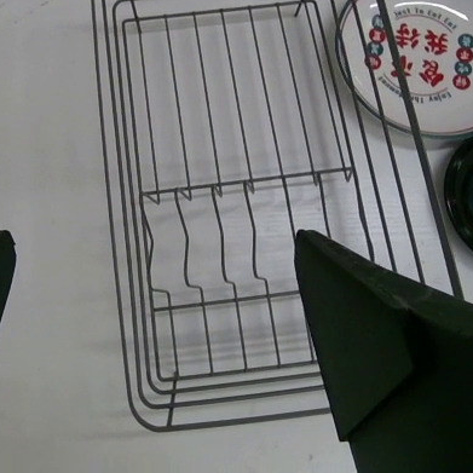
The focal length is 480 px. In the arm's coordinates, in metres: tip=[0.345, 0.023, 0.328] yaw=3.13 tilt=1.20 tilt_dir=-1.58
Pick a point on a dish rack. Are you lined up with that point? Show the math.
Dish rack: at (236, 140)
Where the gripper would land if it went straight down: (169, 305)
Error right in the image ~ 0.070 m
Error up in the image ~ 0.165 m
Image right, in the arm's axes = (cos(yaw), sin(yaw)) = (cos(3.13), sin(3.13)) = (-1.000, 0.012)
Image up, in the arm's axes = (-sin(yaw), cos(yaw)) = (-0.012, -1.000)
Move = error right * image right + error up * image up = 0.070 * (-1.000, 0.012) + 0.165 * (-0.012, -1.000) = (-0.072, -0.164) m
Goal = tip + move = (0.345, 0.023) + (-0.072, -0.164) = (0.273, -0.141) m
Distance to move = sqrt((-0.072)**2 + (-0.164)**2) = 0.179 m
Lined up (within 0.02 m)? 0.179 >= 0.02, so no
